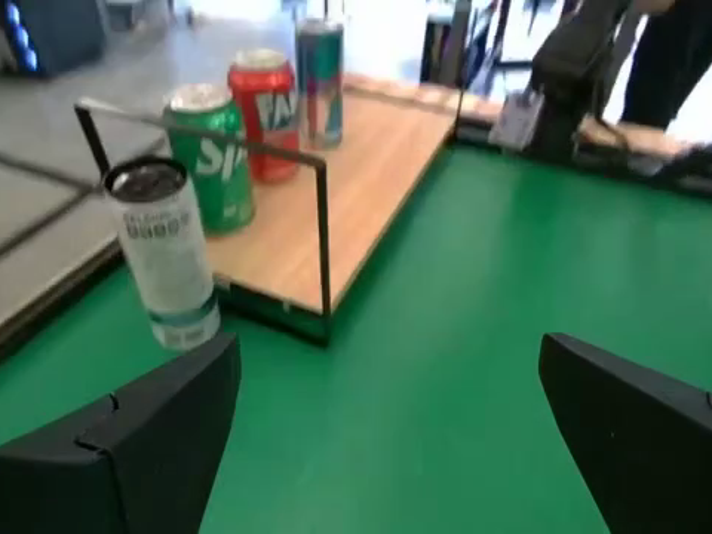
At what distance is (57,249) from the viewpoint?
5.636 feet

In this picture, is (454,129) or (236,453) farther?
(454,129)

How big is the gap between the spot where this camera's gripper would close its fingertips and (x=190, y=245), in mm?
268

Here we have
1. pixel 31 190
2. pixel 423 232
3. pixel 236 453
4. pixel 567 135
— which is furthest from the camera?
pixel 31 190

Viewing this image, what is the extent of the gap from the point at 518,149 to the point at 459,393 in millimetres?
400

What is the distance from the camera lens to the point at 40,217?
186.8 centimetres

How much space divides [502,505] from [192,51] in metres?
3.498

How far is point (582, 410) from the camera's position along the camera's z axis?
0.301ft

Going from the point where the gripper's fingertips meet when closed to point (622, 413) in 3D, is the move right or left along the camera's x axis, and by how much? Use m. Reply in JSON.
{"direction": "right", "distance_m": 0.036}

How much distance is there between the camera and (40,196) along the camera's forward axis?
1.969 meters

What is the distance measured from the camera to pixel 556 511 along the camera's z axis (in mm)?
324

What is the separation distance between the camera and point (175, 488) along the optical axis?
75 mm

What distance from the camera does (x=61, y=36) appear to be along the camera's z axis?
9.563ft

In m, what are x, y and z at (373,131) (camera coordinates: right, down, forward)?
(0.021, -0.173, 0.616)

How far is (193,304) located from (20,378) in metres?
0.159

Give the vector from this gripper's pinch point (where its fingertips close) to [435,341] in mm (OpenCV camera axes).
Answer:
(62, 46, 318)

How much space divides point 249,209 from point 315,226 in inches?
2.52

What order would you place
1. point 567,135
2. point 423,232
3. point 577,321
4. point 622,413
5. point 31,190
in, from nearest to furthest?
1. point 622,413
2. point 577,321
3. point 423,232
4. point 567,135
5. point 31,190

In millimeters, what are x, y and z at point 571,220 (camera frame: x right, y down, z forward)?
(250, -54, 560)

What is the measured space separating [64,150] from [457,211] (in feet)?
7.582

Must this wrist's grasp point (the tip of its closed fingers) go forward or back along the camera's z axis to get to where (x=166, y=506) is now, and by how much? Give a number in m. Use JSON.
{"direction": "back", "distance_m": 0.037}

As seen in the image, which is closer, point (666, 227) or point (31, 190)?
point (666, 227)

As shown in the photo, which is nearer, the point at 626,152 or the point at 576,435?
the point at 576,435

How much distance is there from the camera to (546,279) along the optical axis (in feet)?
1.604

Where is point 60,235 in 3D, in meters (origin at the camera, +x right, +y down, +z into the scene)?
(-1.121, -0.121, 1.786)

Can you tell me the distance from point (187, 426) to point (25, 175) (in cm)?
250.0

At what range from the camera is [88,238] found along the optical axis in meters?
1.774
